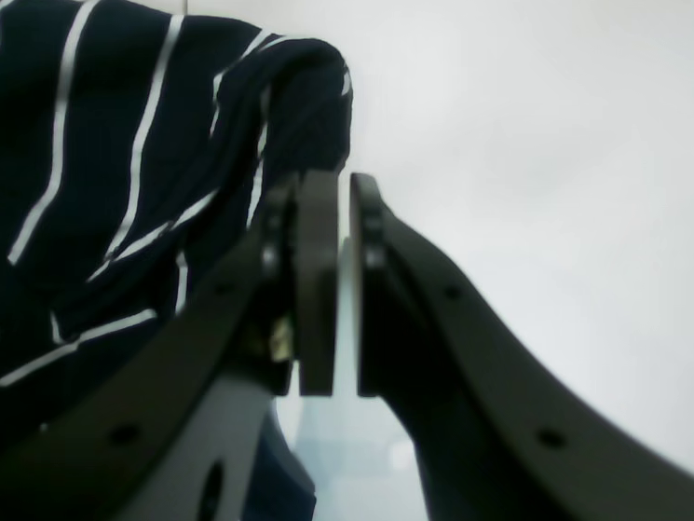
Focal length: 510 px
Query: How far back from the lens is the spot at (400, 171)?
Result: about 17.3 centimetres
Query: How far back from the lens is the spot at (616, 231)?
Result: about 16.9 centimetres
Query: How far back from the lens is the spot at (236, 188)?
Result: about 16.1 centimetres
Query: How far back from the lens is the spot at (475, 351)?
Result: about 7.0 centimetres
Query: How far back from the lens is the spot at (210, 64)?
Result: about 16.0 centimetres
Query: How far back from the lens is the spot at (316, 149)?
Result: about 15.9 centimetres
